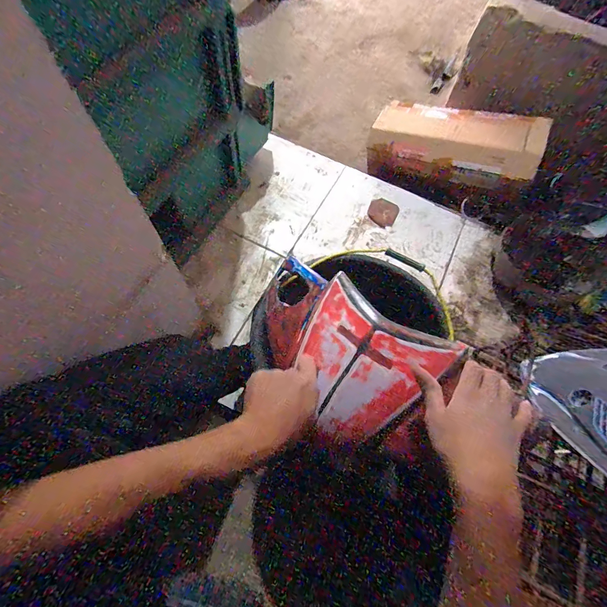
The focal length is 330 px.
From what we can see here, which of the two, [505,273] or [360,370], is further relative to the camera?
[505,273]

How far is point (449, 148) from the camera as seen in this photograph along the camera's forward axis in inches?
38.11

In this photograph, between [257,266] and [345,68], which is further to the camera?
[345,68]

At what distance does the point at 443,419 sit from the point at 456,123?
0.996 m

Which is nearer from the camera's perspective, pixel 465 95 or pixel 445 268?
pixel 445 268

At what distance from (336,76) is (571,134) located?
1018mm

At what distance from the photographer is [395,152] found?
1042mm

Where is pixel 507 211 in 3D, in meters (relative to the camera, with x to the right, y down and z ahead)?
(0.556, -0.250, 0.907)

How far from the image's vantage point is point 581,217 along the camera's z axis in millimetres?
783

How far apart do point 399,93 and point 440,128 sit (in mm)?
544

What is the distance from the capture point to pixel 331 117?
1.315m

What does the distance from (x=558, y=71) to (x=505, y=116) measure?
0.454 feet

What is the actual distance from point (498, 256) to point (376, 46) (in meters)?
1.312

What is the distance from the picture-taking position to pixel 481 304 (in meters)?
0.857

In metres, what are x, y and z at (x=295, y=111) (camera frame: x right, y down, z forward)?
(-0.031, -0.762, 1.321)

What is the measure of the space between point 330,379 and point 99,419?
0.250 metres

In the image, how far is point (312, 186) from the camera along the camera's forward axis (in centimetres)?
101.0

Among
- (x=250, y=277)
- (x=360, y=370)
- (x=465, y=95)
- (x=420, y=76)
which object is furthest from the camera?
(x=420, y=76)

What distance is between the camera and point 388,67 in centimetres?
151.2

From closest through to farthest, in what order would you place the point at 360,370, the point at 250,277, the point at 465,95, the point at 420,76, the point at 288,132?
the point at 360,370, the point at 250,277, the point at 465,95, the point at 288,132, the point at 420,76

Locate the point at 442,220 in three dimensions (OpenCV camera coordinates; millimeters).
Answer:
(406, -242, 970)

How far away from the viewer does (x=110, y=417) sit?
0.300 m

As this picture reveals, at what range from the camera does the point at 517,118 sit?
3.051 ft
